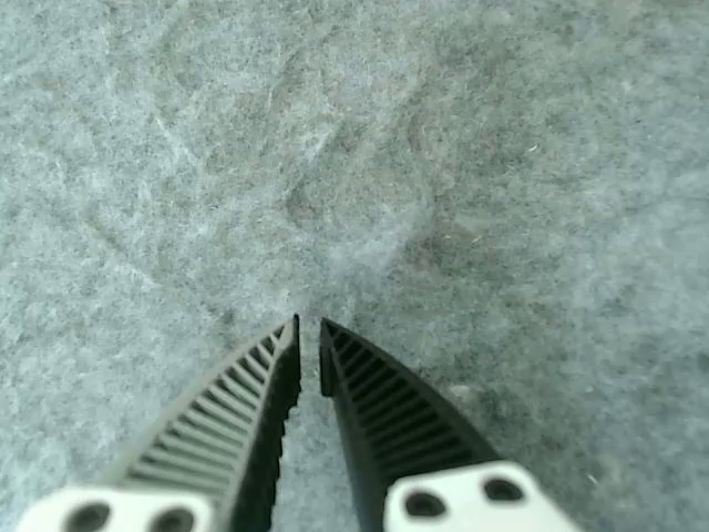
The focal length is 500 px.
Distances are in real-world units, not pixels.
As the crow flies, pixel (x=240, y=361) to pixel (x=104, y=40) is 5.2 in.
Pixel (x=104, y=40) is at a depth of 6.9 in.
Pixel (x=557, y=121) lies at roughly 5.8 in from the camera.
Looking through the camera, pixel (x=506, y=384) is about 5.3 in away.
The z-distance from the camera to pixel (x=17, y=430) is 5.9 in.
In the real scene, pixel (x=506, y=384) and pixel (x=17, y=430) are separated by 5.7 in, point to point.
